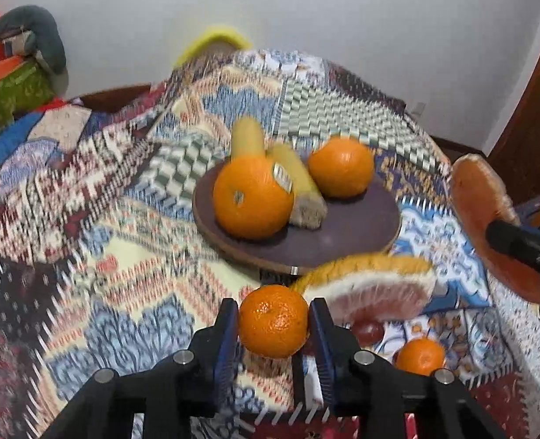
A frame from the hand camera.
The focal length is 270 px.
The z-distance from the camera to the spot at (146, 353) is 14.0 centimetres.
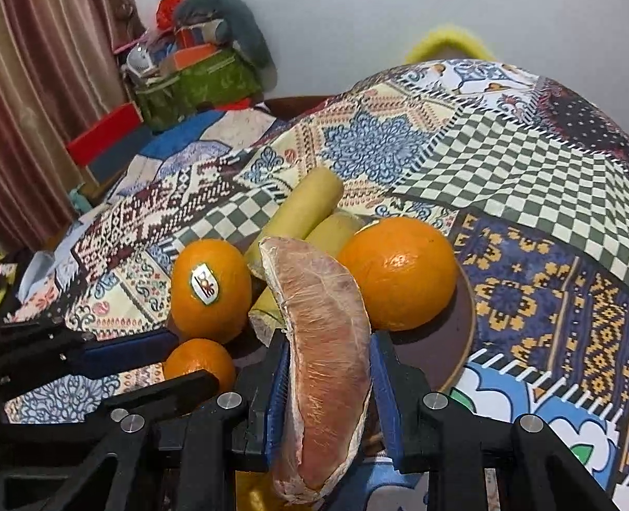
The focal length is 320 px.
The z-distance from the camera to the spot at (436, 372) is 13.7 centimetres.
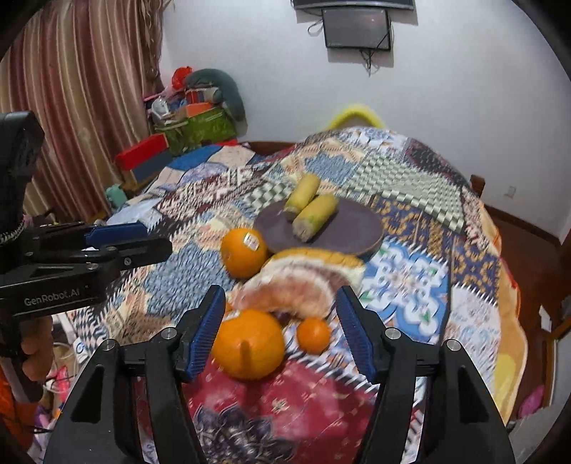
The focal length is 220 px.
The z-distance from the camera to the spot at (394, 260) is 25.4 centimetres.
